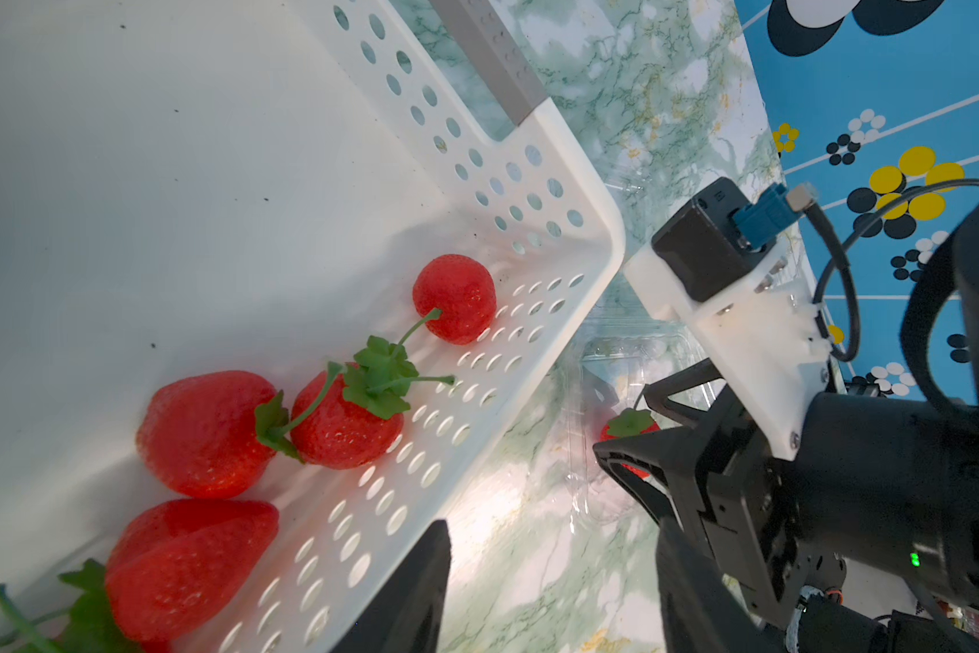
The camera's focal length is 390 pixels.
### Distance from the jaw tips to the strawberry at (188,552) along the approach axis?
Around 1.5 cm forward.

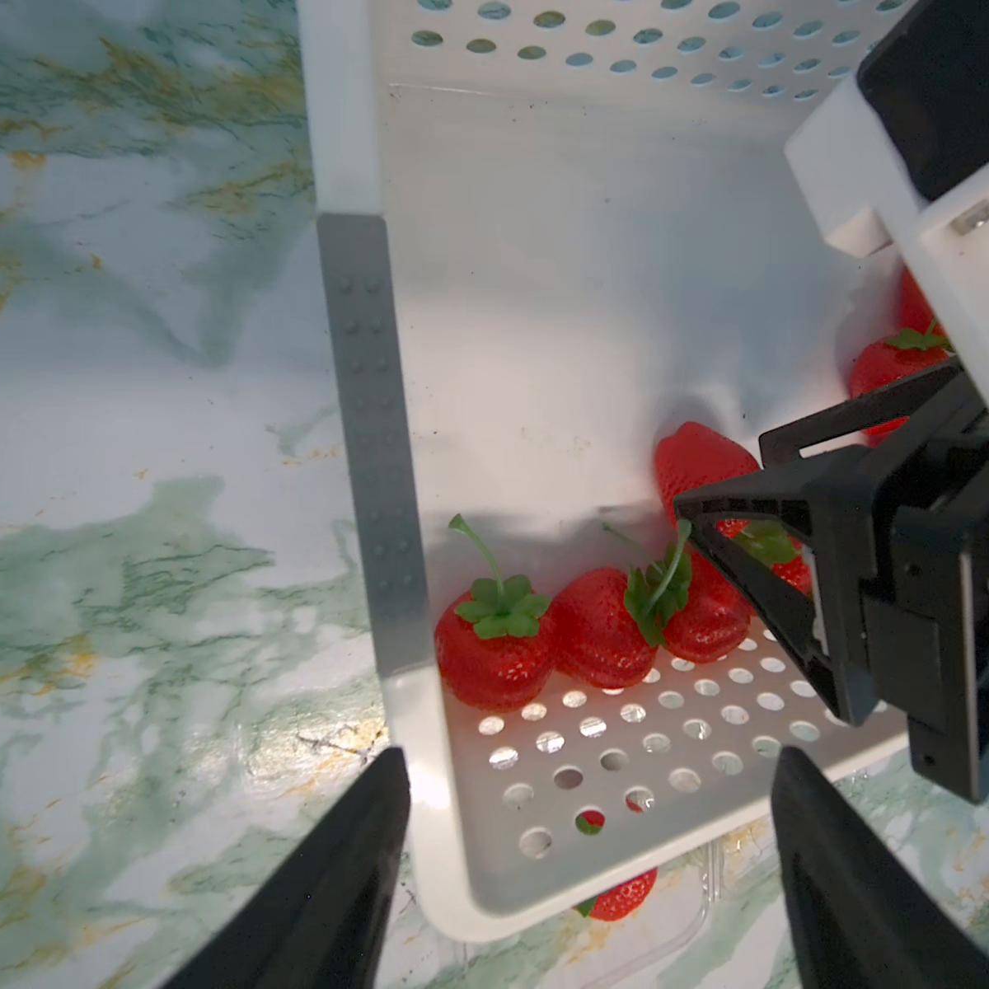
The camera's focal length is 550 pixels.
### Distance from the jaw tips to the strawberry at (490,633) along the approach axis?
Around 7.0 cm forward.

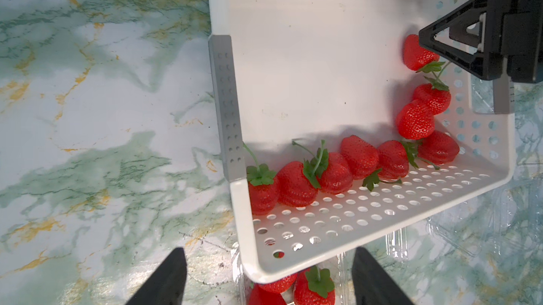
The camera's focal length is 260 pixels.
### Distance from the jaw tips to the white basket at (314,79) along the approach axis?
Around 19.2 cm forward.

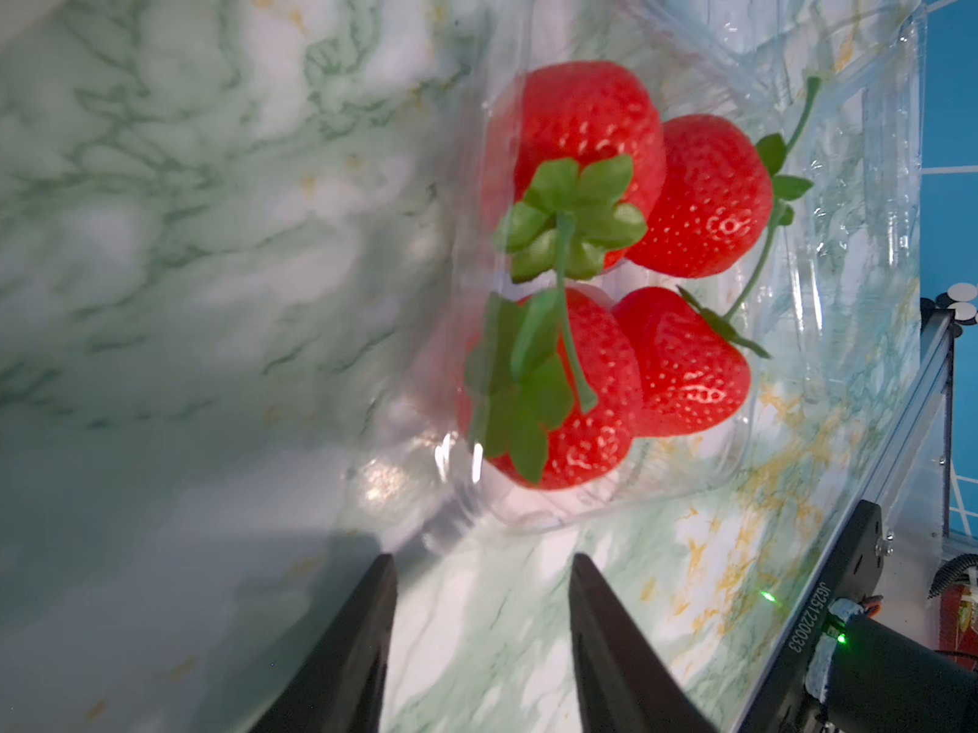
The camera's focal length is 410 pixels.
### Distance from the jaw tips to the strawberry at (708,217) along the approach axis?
Around 3.3 cm forward.

